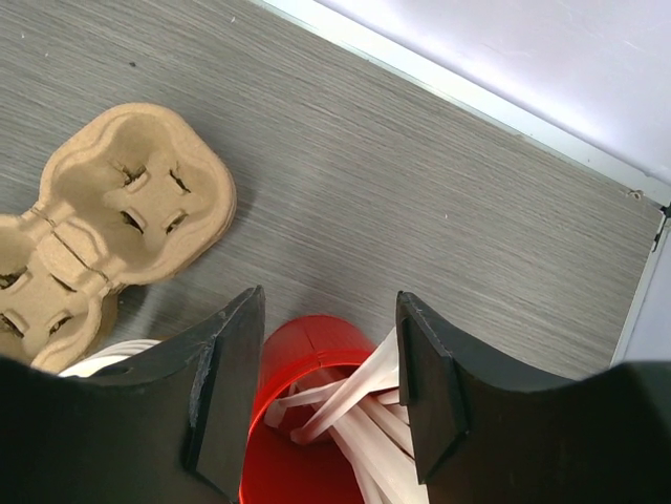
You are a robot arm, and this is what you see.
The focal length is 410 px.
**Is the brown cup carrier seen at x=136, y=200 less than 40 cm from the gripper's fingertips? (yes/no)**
yes

